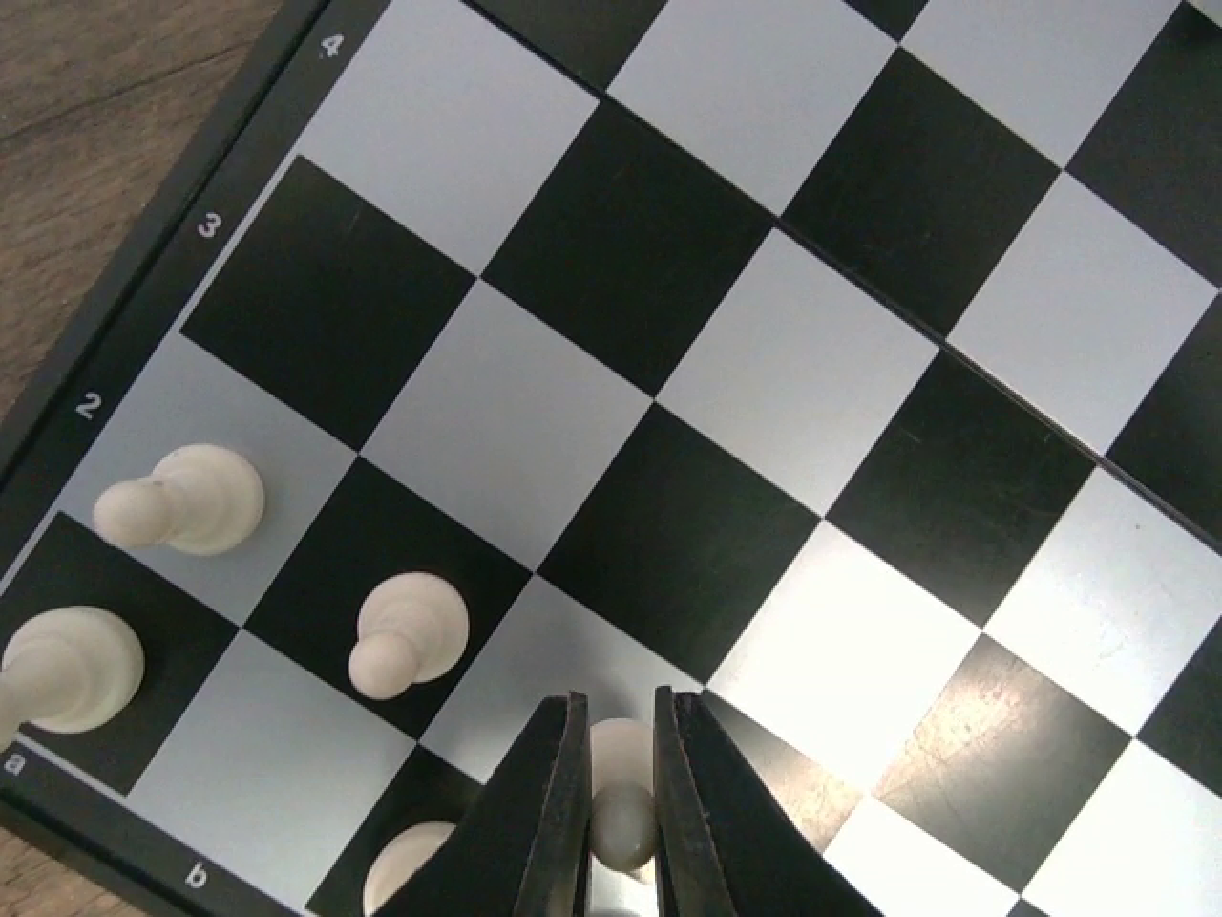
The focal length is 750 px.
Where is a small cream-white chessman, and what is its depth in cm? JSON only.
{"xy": [73, 660], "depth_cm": 10.1}
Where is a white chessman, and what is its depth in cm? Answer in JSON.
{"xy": [396, 858], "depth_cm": 10.8}
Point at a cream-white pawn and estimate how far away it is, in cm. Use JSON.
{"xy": [197, 505], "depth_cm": 9.8}
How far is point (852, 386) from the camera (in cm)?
11.4
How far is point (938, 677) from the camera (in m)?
0.117
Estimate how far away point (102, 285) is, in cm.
10.9
